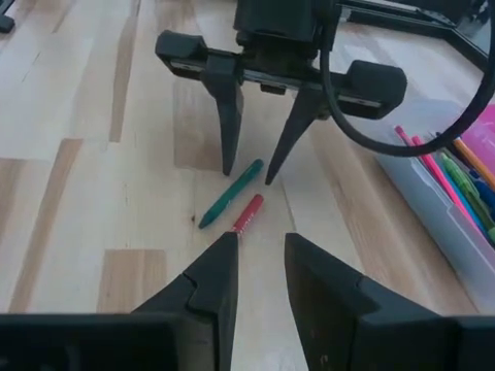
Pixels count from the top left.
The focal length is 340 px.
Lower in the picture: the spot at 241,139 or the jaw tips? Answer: The jaw tips are lower in the picture.
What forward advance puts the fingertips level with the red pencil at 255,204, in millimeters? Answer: Close to 136 mm.
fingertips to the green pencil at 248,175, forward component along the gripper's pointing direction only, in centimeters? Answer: I'd say 16.3 cm.
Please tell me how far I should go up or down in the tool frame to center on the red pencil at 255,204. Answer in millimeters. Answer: The gripper's vertical error to the red pencil at 255,204, expressed in its own frame, is 44 mm down.
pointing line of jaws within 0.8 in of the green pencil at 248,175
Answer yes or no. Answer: no
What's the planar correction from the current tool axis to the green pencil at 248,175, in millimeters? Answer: The gripper should go 4 mm to the right and 30 mm down.
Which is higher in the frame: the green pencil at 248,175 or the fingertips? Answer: In the frame, the green pencil at 248,175 appears higher than the fingertips.
